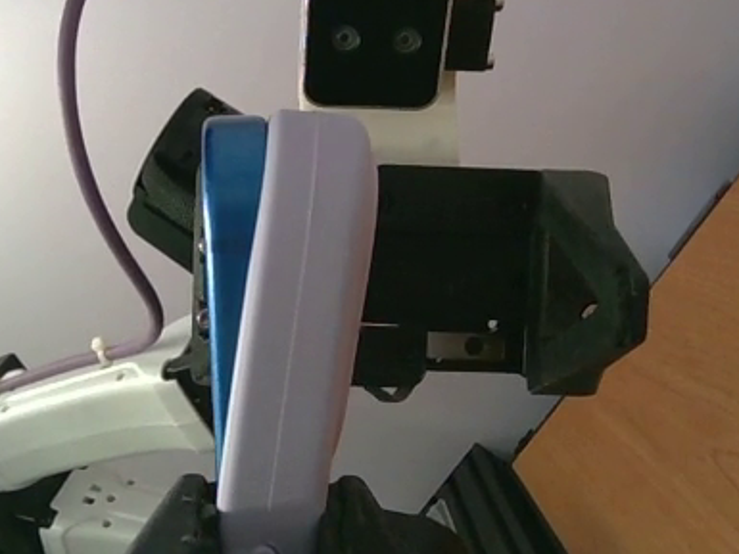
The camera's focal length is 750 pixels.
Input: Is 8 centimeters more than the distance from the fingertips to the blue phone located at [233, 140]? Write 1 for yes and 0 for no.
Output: 1
